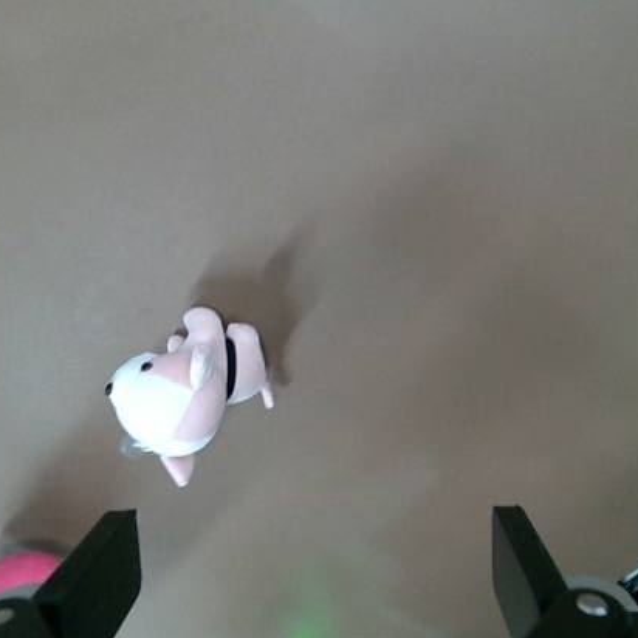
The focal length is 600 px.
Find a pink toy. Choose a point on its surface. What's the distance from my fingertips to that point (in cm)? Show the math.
Where the fingertips would meet: pixel (315, 516), depth ~ 16.4 cm
Pink toy: pixel (171, 397), depth ~ 57.0 cm
Forward = object depth - fingertip depth = 57.0 - 16.4 = 40.6 cm
Right of the fingertips ~ -16.5 cm
Down from the fingertips ~ 3.5 cm
Distance = sqrt(forward**2 + right**2 + down**2) = sqrt(40.6**2 + (-16.5)**2 + 3.5**2) = 44.0 cm
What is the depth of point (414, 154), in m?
0.600
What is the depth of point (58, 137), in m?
0.610
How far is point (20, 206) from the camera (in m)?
0.646
